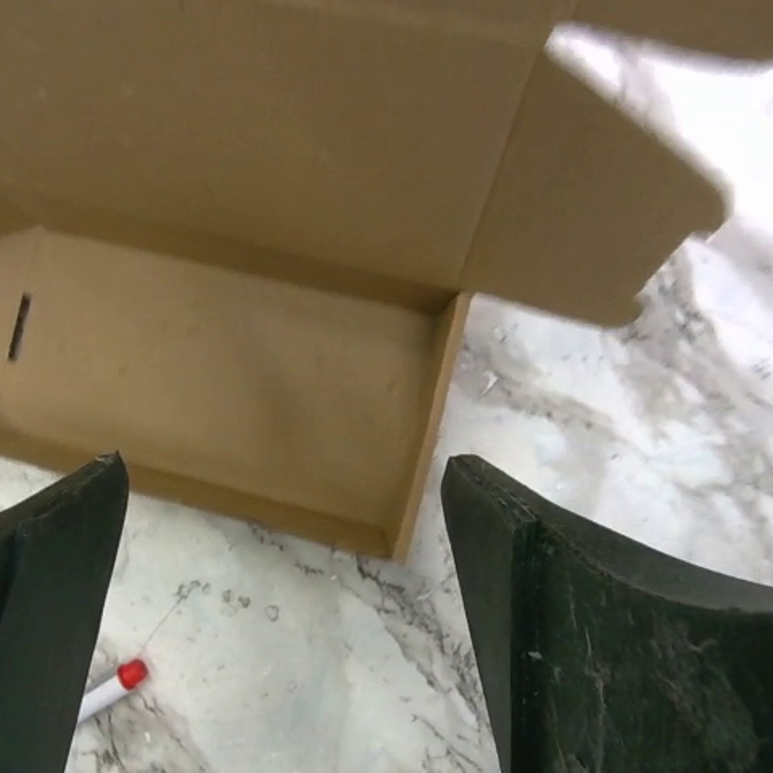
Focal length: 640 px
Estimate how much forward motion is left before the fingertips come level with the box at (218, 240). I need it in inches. That'd be 4.0 in.
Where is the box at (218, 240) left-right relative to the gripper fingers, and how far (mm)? Roughly 25 mm to the left for the box at (218, 240).
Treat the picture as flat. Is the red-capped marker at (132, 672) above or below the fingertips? In the picture, the red-capped marker at (132, 672) is below the fingertips.
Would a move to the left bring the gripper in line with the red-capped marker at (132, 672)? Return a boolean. true
